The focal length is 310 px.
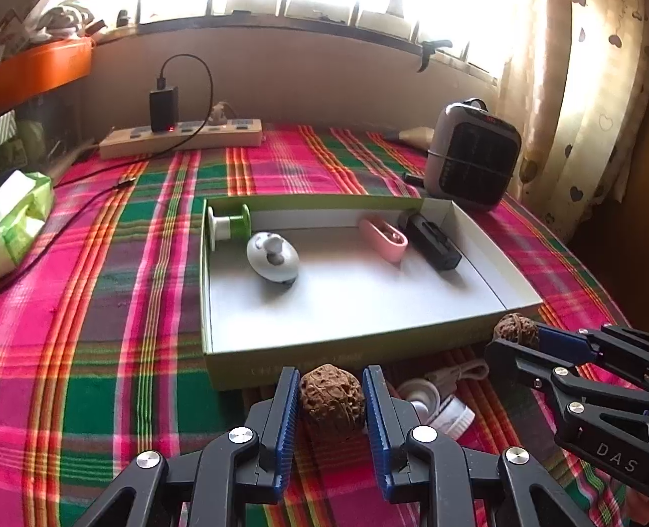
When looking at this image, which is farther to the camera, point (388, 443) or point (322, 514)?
point (322, 514)

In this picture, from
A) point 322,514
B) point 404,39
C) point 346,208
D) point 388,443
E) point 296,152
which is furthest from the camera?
point 404,39

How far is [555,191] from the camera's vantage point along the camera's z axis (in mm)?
746

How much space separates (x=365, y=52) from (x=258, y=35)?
21.0cm

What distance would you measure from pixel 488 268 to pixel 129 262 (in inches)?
12.07

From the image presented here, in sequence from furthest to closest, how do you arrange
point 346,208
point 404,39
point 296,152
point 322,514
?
point 404,39
point 296,152
point 346,208
point 322,514

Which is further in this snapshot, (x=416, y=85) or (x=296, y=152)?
(x=416, y=85)

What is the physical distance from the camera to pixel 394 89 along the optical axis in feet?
1.86

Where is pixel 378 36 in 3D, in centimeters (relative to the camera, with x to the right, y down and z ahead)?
(10.4, -46.2, 49.3)

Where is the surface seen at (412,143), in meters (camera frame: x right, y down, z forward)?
(0.168, -0.237, 0.552)

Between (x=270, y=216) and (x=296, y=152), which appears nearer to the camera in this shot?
(x=270, y=216)

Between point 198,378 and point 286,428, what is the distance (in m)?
0.10

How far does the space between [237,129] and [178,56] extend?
0.767 feet

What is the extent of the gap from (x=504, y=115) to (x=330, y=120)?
36.9 centimetres

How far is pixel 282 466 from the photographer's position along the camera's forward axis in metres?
0.07

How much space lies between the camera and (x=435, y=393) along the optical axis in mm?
145

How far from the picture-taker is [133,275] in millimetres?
200

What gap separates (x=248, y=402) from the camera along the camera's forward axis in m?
0.15

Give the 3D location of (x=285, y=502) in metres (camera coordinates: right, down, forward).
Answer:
(-0.019, 0.108, 0.109)

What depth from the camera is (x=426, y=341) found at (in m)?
0.17

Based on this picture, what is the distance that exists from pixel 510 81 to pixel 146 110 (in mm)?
715

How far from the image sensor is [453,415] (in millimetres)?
131

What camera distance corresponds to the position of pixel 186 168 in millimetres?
346
